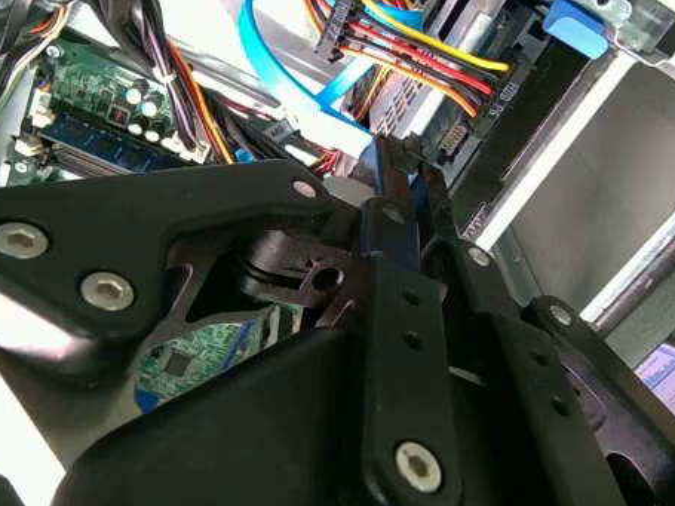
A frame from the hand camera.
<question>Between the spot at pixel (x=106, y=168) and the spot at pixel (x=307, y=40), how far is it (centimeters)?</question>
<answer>12.3 cm or so.</answer>
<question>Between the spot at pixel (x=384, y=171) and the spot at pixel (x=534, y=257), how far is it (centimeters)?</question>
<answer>15.9 cm or so.</answer>
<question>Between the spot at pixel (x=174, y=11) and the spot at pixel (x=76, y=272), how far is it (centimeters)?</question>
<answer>26.2 cm or so.</answer>
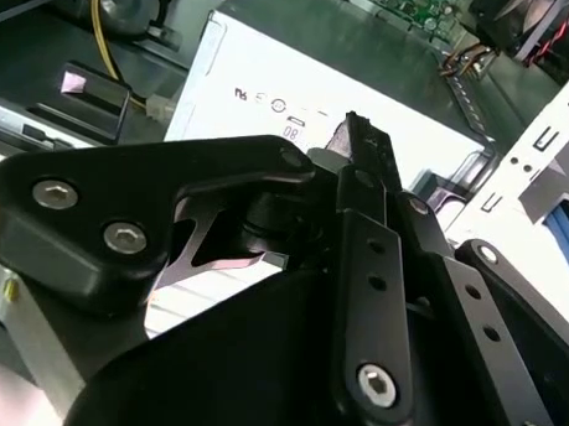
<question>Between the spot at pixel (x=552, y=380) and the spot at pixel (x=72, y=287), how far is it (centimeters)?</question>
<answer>8.4 cm or so.</answer>
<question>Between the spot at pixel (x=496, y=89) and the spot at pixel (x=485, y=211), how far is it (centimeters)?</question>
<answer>9.2 cm or so.</answer>
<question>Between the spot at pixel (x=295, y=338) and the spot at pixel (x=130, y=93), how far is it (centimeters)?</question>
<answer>18.0 cm or so.</answer>
